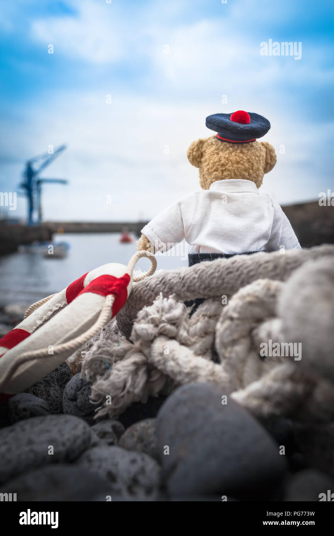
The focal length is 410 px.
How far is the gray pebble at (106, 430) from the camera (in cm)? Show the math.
Edges: (91, 429), (124, 429)
Physical span ≈ 3.0 cm
Span in the image = 124 - 91 = 33 px
Distance = focal length · physical span / span in the image = 410 · 3.0 / 33 = 37.3 cm
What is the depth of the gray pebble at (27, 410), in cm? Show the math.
Edges: (6, 412), (46, 402)
Physical span ≈ 3.8 cm
Span in the image = √((46 - 6)² + (412 - 402)²) = 41 px
Distance = focal length · physical span / span in the image = 410 · 3.8 / 41 = 38.0 cm
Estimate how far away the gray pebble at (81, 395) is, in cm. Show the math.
Edges: (79, 373), (79, 417)
Physical span ≈ 4.8 cm
Span in the image = 417 - 373 = 44 px
Distance = focal length · physical span / span in the image = 410 · 4.8 / 44 = 44.7 cm
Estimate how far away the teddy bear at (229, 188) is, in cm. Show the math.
Edges: (137, 246), (300, 246)
Physical span ≈ 18.8 cm
Span in the image = 300 - 137 = 163 px
Distance = focal length · physical span / span in the image = 410 · 18.8 / 163 = 47.3 cm
